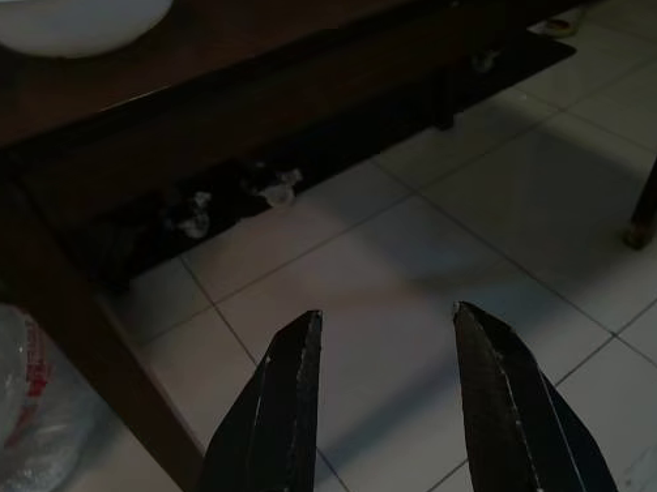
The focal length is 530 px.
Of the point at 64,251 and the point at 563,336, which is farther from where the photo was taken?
the point at 563,336

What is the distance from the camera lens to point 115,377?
0.42m

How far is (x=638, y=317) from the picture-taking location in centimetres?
92.8

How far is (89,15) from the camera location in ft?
1.00

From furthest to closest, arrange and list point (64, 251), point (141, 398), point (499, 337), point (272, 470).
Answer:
point (141, 398) → point (64, 251) → point (499, 337) → point (272, 470)

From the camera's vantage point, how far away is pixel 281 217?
47.71 inches

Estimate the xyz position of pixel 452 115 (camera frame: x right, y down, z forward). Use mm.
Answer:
(319, -334, 1357)

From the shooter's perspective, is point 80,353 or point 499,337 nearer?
point 499,337

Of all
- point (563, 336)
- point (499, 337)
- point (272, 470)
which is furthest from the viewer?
point (563, 336)

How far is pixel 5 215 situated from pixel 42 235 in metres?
0.03

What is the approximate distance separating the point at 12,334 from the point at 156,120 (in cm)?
62.3

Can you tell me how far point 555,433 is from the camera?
0.239 ft

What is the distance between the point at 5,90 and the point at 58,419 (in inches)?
25.52

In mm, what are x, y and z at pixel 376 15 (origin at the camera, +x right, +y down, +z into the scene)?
(32, -153, 353)

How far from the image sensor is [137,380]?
432 millimetres

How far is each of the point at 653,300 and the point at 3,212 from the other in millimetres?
1025

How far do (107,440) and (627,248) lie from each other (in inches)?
40.54

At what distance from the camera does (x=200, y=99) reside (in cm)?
31.8

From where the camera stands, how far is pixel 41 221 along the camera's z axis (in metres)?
0.32

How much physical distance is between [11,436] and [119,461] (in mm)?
165

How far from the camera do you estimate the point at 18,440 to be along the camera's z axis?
2.524 ft

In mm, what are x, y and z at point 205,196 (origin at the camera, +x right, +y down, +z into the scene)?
(-267, -106, 1160)

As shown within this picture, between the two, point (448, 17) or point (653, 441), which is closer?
point (448, 17)
